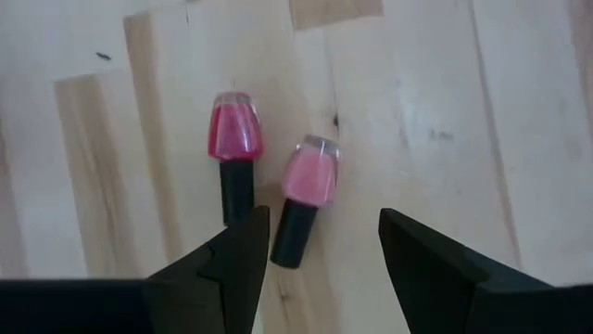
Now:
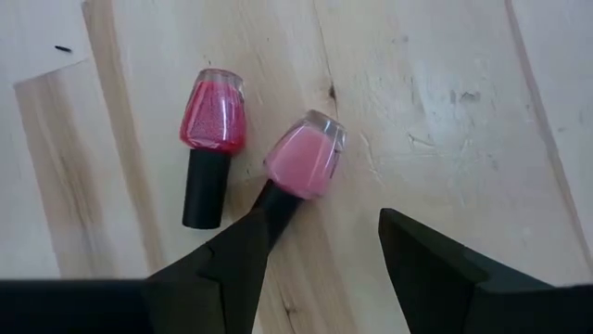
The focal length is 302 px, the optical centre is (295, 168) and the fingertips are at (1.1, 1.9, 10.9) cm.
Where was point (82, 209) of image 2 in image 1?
[110, 199]
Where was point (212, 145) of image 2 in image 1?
[235, 157]
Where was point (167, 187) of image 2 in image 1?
[189, 189]
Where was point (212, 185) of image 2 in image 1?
[241, 192]
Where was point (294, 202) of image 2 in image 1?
[304, 211]
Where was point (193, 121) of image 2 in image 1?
[219, 136]
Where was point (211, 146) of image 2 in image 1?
[235, 158]
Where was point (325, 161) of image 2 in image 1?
[327, 179]
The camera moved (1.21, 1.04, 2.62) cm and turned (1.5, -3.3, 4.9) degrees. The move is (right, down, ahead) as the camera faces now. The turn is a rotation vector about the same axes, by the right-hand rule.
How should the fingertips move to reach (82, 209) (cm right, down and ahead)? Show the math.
In image 1: (110, 199)
Lens distortion: small
Corrected for the turn = (110, 199) rotated by (-1.5, 3.3, -4.9) degrees = (136, 220)
Disparity in x = 136 − 82 = 54 px
Pixels from centre = 136 − 295 = -159 px
Depth = (focal length × move right − pixels from centre × move ahead) / disparity = (302 × 1.21 − (-159) × 2.62) / 54 = (365.42 − (-416.58)) / 54 = 782 / 54 = 14.5 cm
Right of the camera = (x − centre x) × depth / focal length = (82 − 295) × 14.5 / 302 = -10.2 cm
Down from the camera = (y − centre y) × depth / focal length = (209 − 168) × 14.5 / 302 = 2.0 cm
Offset = (right, down, depth) − fingertips = (-10.2, 2.0, 14.5) − (1.1, 1.9, 10.9) = (-11.3, 0.1, 3.6) cm
Would the fingertips close on that exact spot? no
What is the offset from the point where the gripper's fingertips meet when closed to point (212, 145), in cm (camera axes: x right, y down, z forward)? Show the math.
In image 1: (235, 157)
Lens distortion: small
Corrected for the turn = (235, 157) rotated by (-1.5, 3.3, -4.9) degrees = (253, 169)
Disparity in x = 253 − 212 = 41 px
Pixels from centre = 253 − 295 = -42 px
Depth = (focal length × move right − pixels from centre × move ahead) / disparity = (302 × 1.21 − (-42) × 2.62) / 41 = (365.42 − (-110.04)) / 41 = 475.46 / 41 = 11.6 cm
Right of the camera = (x − centre x) × depth / focal length = (212 − 295) × 11.6 / 302 = -3.2 cm
Down from the camera = (y − centre y) × depth / focal length = (145 − 168) × 11.6 / 302 = -0.9 cm
Offset = (right, down, depth) − fingertips = (-3.2, -0.9, 11.6) − (1.1, 1.9, 10.9) = (-4.3, -2.8, 0.7) cm
Would the fingertips close on that exact spot? no
